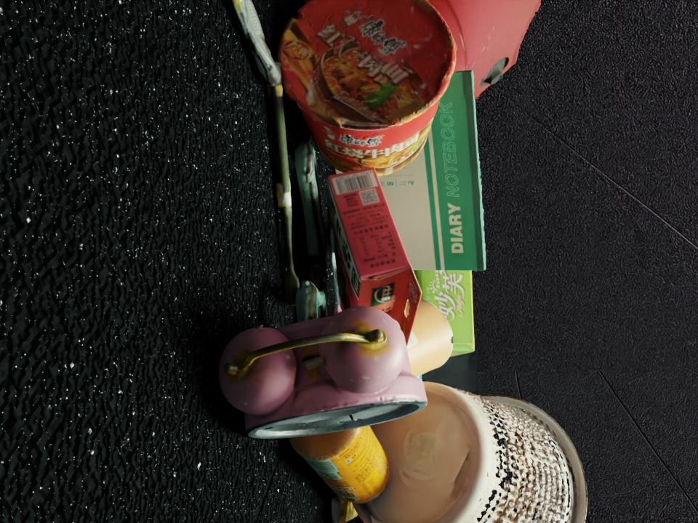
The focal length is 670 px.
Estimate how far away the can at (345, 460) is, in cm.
55.8
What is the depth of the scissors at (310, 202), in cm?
54.3
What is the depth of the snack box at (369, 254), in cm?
57.7
